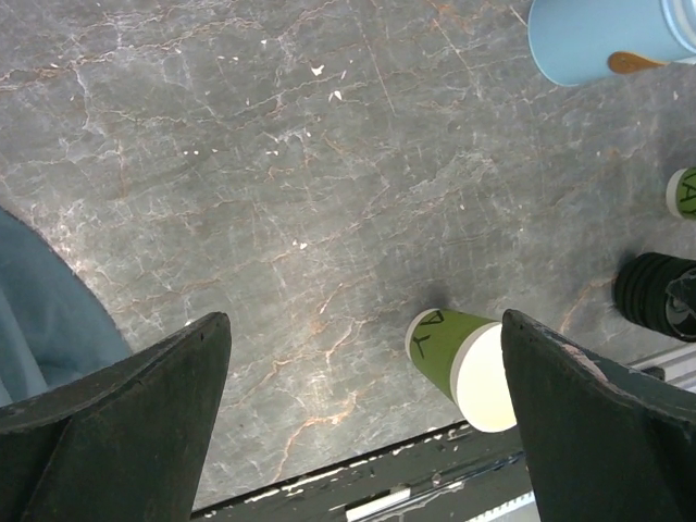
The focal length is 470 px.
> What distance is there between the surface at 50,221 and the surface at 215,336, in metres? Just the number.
0.262
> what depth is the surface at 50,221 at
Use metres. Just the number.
0.332
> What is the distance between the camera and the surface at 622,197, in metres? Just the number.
0.535
